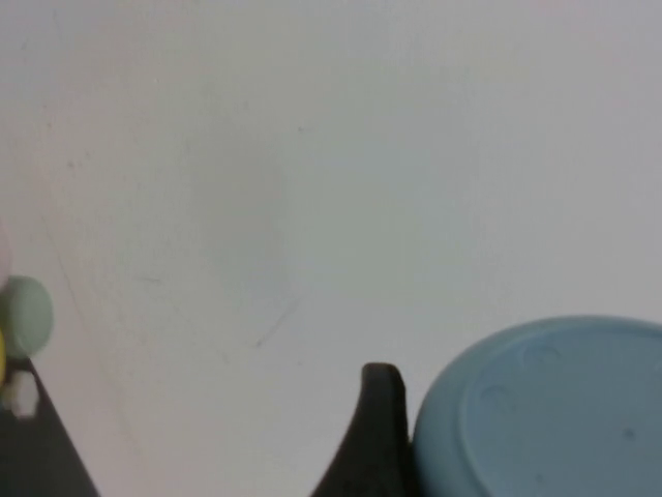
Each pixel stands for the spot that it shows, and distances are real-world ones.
The spot at 458,95 and the spot at 5,184 sit about 36.5cm from each other.
Measured from the camera, the spot at 498,113 is 48.1cm away.
The spot at 5,184 has a depth from the camera of 50.9cm.
The camera is separated from the spot at 458,95 by 47.9cm.
